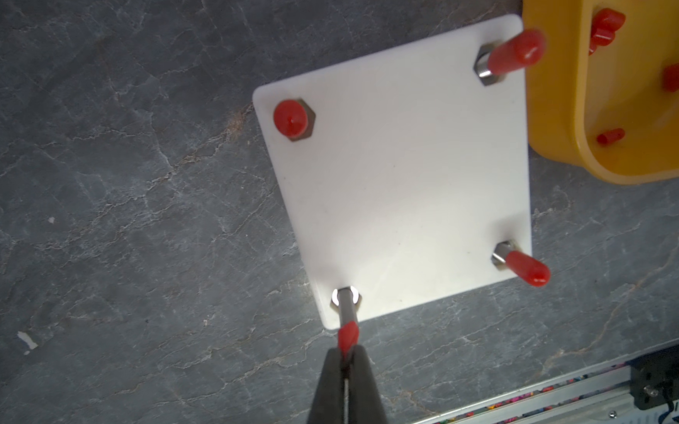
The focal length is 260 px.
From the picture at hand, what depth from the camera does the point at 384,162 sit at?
0.353ft

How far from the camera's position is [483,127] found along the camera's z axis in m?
0.108

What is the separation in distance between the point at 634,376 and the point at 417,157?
423mm

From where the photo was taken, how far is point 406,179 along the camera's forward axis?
11.0 centimetres

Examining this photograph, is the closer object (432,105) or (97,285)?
(432,105)

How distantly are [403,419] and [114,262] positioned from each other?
329 mm

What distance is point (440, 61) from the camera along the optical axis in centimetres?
10.0

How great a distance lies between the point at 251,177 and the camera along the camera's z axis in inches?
8.39

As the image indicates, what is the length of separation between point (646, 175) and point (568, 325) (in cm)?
18.2

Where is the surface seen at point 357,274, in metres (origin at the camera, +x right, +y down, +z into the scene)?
(0.008, 0.027, 0.119)

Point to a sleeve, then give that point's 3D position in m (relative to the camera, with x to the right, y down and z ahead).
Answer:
(348,335), at (0.003, 0.043, 0.096)

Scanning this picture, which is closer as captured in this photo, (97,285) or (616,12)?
(616,12)

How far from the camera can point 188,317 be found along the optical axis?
241mm

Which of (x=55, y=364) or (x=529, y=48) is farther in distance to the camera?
(x=55, y=364)

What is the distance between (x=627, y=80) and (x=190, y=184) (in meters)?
0.365

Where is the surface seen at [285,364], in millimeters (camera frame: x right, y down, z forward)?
(-55, 145, 263)

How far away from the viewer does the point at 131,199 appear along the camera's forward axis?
8.30 inches

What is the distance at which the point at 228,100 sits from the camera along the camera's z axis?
7.78 inches
